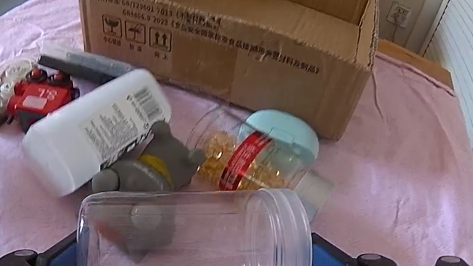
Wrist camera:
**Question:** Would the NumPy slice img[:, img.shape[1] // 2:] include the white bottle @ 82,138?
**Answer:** no

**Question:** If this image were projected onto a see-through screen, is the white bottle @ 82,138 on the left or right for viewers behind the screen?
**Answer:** right

